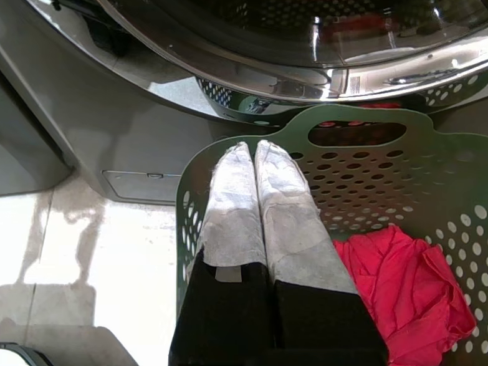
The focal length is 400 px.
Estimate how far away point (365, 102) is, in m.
0.386
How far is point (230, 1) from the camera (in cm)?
35.0
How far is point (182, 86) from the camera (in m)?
0.419
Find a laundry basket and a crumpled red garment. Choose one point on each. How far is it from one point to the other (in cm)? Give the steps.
Laundry basket: at (442, 194), depth ≈ 50.4 cm
Crumpled red garment: at (405, 295), depth ≈ 54.6 cm
Difference across the image ≈ 14.4 cm
Depth difference = 54.6 − 50.4 = 4.2 cm
Distance = √(difference across the image² + depth difference²) = √(14.4² + 4.2²) = 15.0 cm
